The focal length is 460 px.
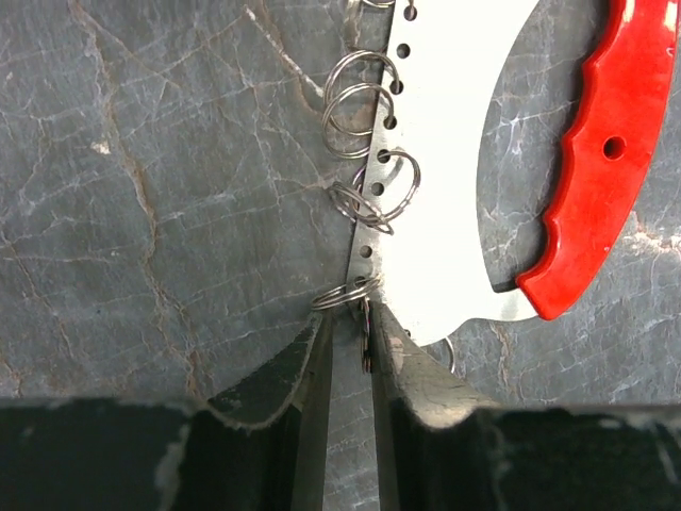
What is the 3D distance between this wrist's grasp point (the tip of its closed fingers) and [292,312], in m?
0.019

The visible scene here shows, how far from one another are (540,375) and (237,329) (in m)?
0.110

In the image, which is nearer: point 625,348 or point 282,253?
point 282,253

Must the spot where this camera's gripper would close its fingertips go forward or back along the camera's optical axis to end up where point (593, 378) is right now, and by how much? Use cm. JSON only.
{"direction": "forward", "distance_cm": 2.1}

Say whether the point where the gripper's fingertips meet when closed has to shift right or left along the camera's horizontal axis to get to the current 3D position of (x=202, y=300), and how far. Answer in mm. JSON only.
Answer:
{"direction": "left", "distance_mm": 47}

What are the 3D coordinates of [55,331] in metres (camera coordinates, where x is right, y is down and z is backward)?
(-0.088, 0.024, -0.145)

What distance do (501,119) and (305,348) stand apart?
9.3 cm

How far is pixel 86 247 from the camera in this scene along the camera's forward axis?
13.9 cm

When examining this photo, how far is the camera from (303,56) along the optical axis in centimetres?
13.1

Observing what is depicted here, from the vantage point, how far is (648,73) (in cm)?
13.6

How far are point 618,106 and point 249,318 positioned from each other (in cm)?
13.2

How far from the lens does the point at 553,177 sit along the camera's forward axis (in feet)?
0.484

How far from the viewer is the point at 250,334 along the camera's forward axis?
0.497 ft

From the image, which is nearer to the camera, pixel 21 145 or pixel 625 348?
pixel 21 145

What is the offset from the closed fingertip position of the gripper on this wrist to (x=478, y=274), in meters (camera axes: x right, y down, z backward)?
(0.043, -0.013, -0.003)

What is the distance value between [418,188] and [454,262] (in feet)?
0.091

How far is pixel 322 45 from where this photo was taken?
5.15 inches

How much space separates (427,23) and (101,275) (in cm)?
12.2

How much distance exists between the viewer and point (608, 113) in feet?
0.447

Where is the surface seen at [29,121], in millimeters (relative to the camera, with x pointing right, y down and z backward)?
(-86, -37, -129)

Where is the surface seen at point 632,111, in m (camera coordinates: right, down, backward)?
(0.090, -0.045, -0.138)

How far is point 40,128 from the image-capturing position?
13.0 centimetres

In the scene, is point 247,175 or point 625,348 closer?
point 247,175

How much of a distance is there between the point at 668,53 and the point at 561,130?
3.8 cm

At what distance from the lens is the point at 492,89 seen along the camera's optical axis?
0.138 m
